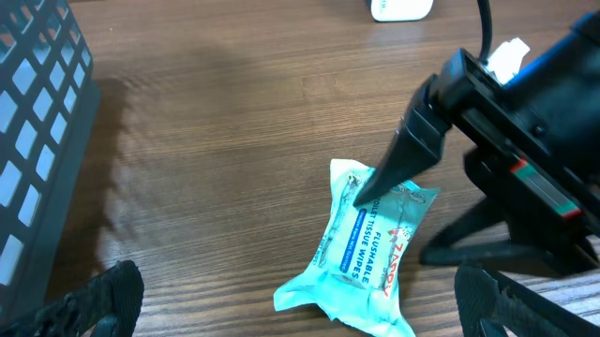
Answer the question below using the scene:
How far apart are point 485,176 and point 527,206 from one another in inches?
0.85

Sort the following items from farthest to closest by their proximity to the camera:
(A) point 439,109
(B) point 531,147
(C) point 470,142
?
1. (C) point 470,142
2. (A) point 439,109
3. (B) point 531,147

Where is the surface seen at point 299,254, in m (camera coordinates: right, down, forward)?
(-0.002, 0.062, 0.224)

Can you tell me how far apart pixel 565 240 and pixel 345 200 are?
4.52 inches

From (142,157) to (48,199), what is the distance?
8.5 centimetres

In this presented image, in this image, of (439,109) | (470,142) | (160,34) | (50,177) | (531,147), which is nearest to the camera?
(531,147)

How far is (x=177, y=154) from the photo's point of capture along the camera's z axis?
287 mm

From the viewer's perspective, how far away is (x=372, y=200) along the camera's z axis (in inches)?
7.39

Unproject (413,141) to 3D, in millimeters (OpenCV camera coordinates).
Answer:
(51, -13, 139)

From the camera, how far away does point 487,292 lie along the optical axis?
3.06 inches

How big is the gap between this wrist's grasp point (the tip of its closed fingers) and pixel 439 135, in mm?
93

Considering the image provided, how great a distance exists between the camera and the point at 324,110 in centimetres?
32.2

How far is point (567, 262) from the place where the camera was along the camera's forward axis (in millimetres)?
135

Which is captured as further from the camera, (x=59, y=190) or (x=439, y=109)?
(x=59, y=190)

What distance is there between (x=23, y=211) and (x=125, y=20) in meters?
0.39

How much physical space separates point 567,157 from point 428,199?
0.307 ft

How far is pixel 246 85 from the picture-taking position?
353mm

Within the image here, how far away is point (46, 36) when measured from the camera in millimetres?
231

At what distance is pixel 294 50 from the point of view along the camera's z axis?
400 mm

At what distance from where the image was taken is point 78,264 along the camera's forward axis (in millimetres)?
221

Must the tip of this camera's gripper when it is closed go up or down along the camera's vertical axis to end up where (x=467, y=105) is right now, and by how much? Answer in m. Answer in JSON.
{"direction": "up", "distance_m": 0.061}

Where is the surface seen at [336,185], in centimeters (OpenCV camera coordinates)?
(2.5, 1.2, 22.4)

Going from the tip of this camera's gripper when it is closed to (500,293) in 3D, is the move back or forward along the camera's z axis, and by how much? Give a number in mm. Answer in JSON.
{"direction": "back", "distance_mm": 20}

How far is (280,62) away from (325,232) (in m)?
0.26

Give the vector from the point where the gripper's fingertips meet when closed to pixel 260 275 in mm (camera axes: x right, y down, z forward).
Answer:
(-28, 41, 119)

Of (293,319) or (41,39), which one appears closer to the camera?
(293,319)

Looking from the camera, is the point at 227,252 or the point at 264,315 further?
the point at 227,252
